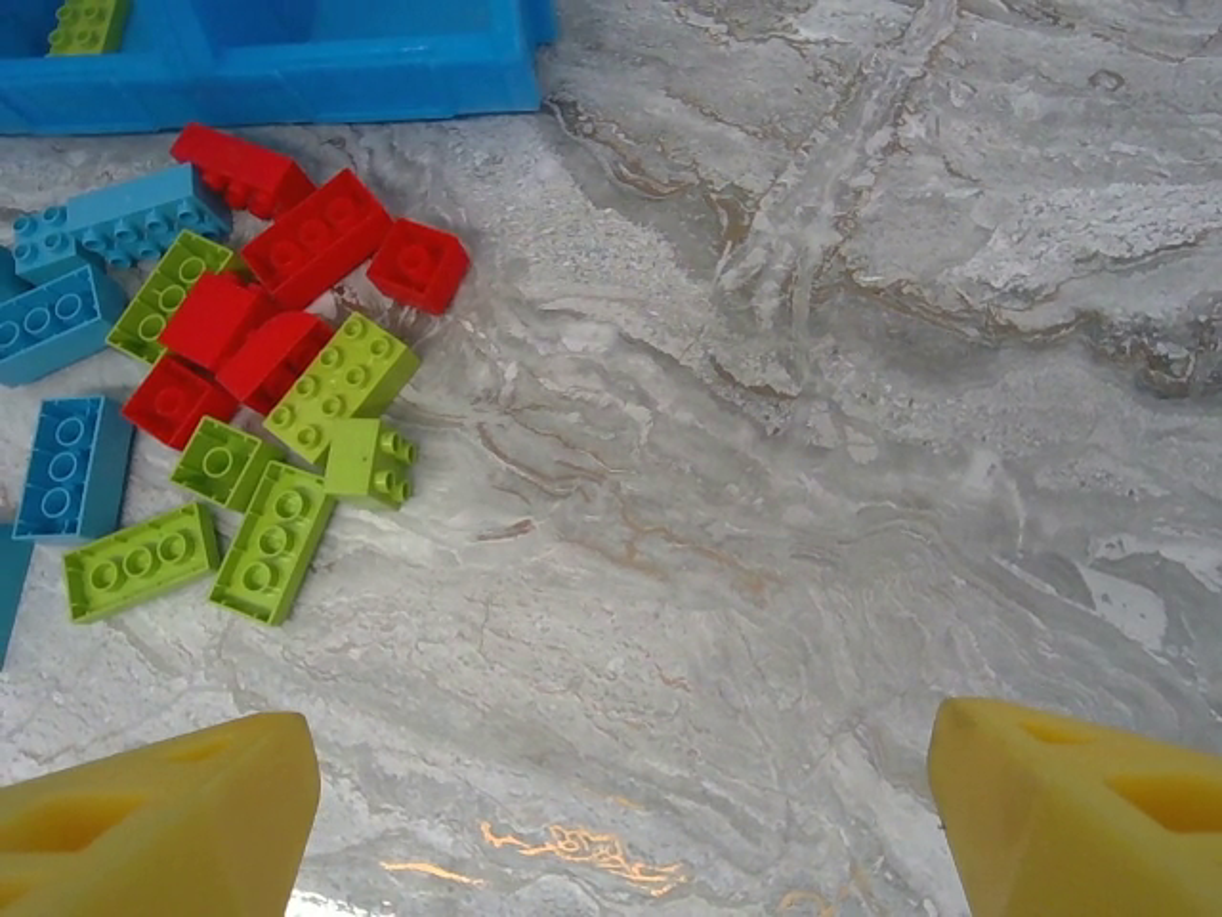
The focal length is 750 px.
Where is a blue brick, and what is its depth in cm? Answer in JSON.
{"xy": [52, 325], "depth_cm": 34.4}
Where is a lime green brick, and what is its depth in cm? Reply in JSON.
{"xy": [291, 511], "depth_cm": 31.8}
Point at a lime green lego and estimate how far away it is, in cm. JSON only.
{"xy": [149, 558], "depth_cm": 31.4}
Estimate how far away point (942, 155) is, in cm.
33.3
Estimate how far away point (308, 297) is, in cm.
34.6
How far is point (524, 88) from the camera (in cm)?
32.7
